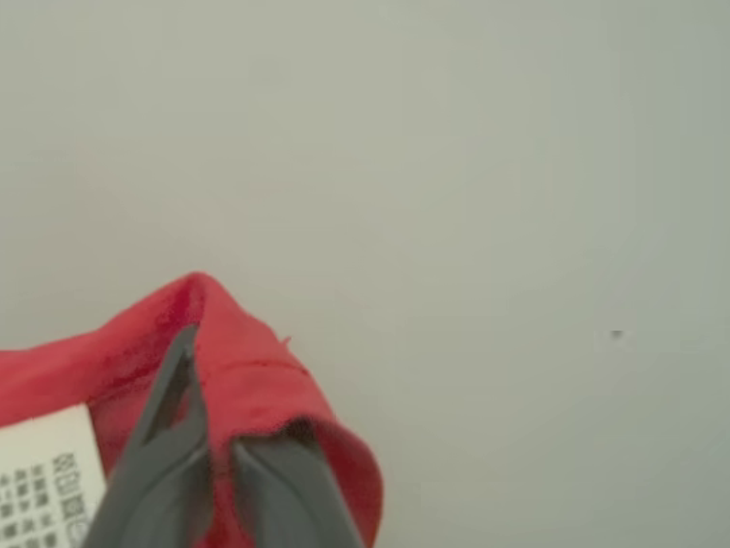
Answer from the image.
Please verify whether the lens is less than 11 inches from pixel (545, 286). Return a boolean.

False

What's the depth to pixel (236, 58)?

Its depth is about 17.4 inches.

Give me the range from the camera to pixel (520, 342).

I'd estimate 19.6 inches.

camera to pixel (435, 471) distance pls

Its depth is about 20.4 inches.

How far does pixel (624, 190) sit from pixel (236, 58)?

Roughly 10.4 inches in a straight line.

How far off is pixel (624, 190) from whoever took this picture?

It's roughly 18.0 inches from the lens.

